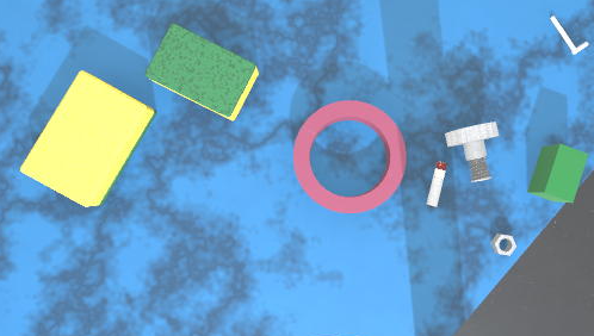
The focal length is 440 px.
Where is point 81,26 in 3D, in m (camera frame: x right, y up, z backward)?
(-0.204, 0.136, -0.454)

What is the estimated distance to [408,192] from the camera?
1.411ft

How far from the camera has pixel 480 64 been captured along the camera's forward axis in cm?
43.2

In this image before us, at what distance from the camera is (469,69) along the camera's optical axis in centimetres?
43.2

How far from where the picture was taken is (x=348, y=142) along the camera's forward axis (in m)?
0.436

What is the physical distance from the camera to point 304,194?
0.436m

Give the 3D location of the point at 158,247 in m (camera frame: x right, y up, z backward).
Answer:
(-0.130, -0.076, -0.441)

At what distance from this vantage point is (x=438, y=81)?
1.421ft

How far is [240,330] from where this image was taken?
0.434 m

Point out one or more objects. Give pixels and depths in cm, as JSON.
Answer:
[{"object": "sponge", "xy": [202, 72], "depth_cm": 41.8}, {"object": "bolt", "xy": [474, 147], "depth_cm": 39.6}, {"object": "nut", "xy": [507, 249], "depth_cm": 41.7}, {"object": "battery", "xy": [437, 184], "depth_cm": 41.9}, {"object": "hex key", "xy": [567, 38], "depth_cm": 42.4}, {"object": "block", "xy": [557, 173], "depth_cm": 38.9}]

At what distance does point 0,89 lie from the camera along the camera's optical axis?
0.456 meters
